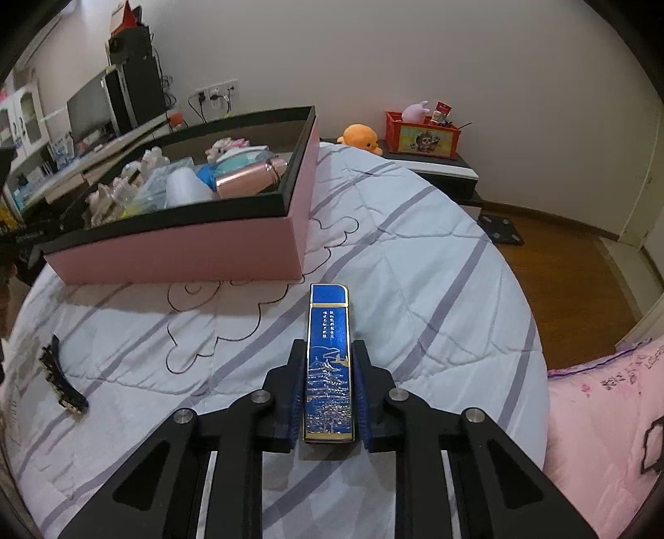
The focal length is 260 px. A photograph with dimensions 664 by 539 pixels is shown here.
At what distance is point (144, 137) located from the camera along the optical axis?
0.799 m

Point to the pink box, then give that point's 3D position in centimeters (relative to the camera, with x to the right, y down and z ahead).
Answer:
(187,257), at (-8.7, -1.6, 14.2)

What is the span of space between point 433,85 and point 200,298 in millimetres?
1375

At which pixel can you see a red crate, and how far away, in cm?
(421,135), 93.5 cm

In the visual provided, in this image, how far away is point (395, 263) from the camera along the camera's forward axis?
157 mm

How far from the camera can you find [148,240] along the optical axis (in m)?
0.132

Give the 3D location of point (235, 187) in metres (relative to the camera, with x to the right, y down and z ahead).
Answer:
(-0.062, -0.066, 0.158)

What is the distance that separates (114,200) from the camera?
182mm

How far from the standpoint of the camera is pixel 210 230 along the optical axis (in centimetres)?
12.8

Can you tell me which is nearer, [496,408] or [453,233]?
[496,408]

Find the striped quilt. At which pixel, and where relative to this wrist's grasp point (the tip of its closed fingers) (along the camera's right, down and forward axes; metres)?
[415, 270], offset (0.054, -0.045, 0.023)

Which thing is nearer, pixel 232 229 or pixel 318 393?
pixel 318 393

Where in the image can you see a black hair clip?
[62, 382]

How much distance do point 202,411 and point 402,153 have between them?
46.78 inches

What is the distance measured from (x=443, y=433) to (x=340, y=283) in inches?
4.02

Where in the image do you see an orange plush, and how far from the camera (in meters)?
(359, 137), 0.905 meters

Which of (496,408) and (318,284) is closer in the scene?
(496,408)

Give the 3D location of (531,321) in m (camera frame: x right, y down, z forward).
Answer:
(0.132, 0.024, 0.124)

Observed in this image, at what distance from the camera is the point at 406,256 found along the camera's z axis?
0.160 meters

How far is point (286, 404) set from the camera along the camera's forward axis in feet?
0.245

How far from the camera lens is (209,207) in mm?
119

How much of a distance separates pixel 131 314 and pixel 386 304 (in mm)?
172
